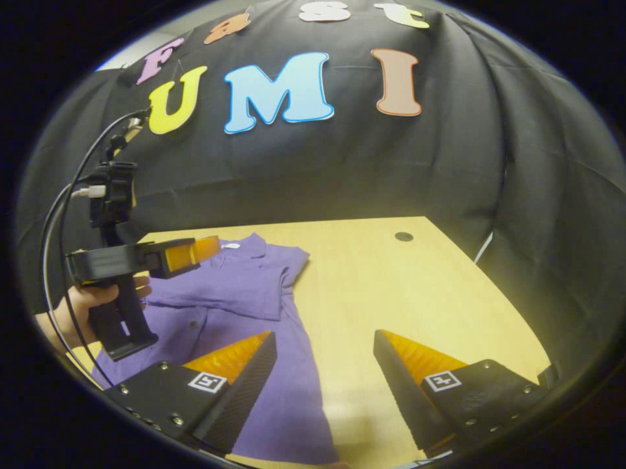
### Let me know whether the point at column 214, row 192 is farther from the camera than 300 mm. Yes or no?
Yes

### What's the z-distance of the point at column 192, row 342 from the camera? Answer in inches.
Around 10.5 in.

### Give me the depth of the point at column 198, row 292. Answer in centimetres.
Approximately 35.6 cm.

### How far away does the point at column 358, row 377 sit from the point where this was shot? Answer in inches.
It's 8.7 in away.

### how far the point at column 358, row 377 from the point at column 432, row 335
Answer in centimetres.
It comes to 14.4 cm.

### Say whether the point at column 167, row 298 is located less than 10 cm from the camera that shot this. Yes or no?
No

